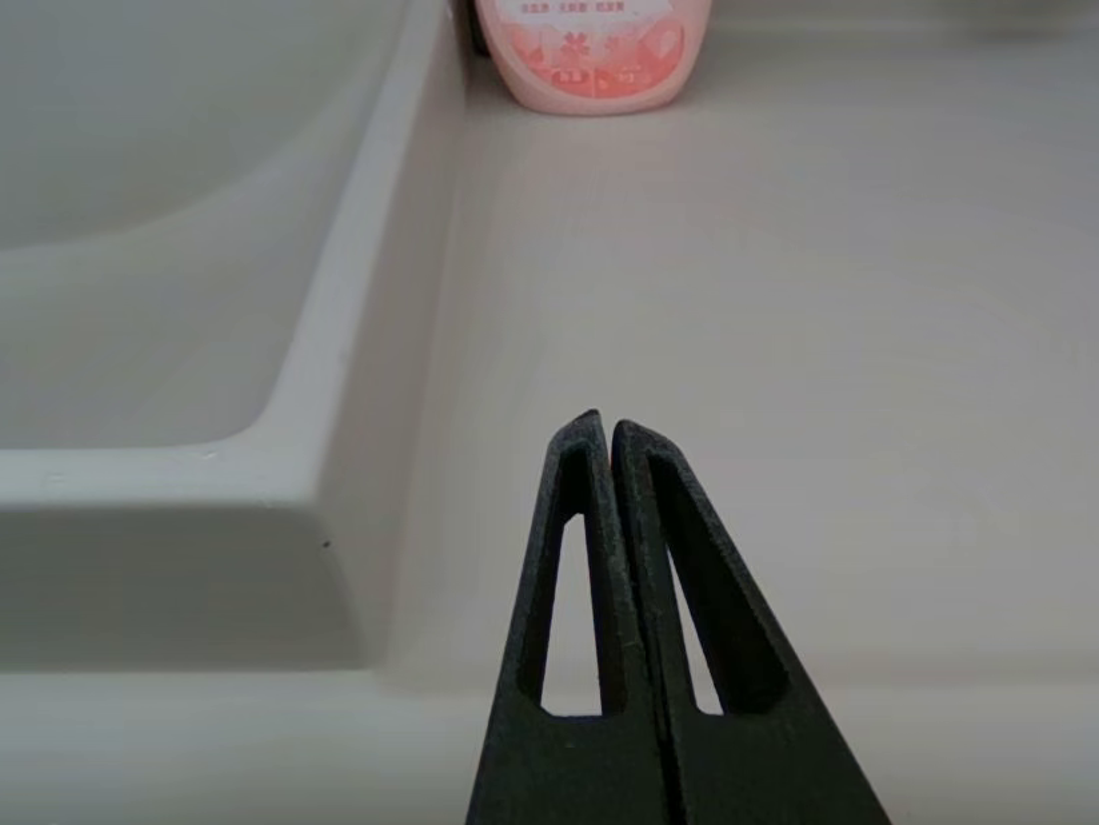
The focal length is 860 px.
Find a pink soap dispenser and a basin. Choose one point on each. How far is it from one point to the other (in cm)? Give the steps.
Pink soap dispenser: at (594, 58), depth ≈ 38.3 cm
Basin: at (119, 195), depth ≈ 41.9 cm
Difference in the image plane ≈ 23.6 cm
Depth difference = 41.9 - 38.3 = 3.6 cm
Distance = √(difference in the image plane² + depth difference²) = √(23.6² + 3.6²) = 23.9 cm
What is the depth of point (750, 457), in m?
0.250
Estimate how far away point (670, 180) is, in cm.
35.6
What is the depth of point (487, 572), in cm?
22.2
